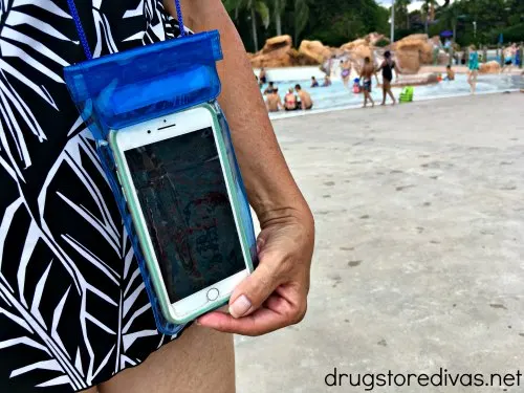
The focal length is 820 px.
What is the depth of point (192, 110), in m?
0.62
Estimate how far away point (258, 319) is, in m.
0.67
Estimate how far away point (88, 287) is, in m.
0.65
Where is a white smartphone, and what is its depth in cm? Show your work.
Position in the image: (183, 210)
Edges: (162, 117), (204, 312)
Apparent size = sqrt((204 - 162)^2 + (312 - 117)^2) = 199 px
Actual size ≈ 15.4 cm
Distance = focal length * actual size / apparent size = 820 * 15.4 / 199 = 63.5 cm
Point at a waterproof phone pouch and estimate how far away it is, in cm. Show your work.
Position in the image: (156, 111)
Edges: (144, 46), (192, 317)
Apparent size = sqrt((192 - 144)^2 + (317 - 46)^2) = 275 px
Actual size ≈ 20.5 cm
Distance = focal length * actual size / apparent size = 820 * 20.5 / 275 = 61.1 cm
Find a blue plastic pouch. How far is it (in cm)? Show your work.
Position in the image: (148, 101)
Edges: (142, 48), (179, 331)
Apparent size = sqrt((179 - 142)^2 + (331 - 48)^2) = 285 px
Actual size ≈ 20.7 cm
Distance = focal length * actual size / apparent size = 820 * 20.7 / 285 = 59.6 cm
